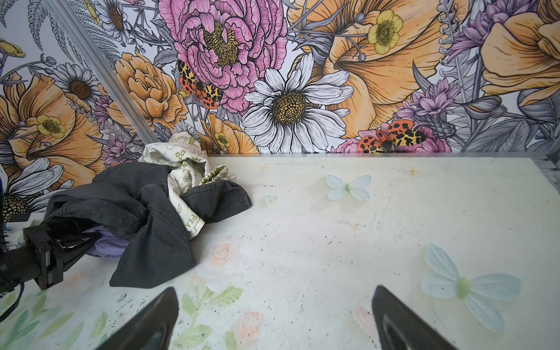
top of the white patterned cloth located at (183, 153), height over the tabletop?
15.5 cm.
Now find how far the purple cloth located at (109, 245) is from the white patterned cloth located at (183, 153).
24.7 cm.
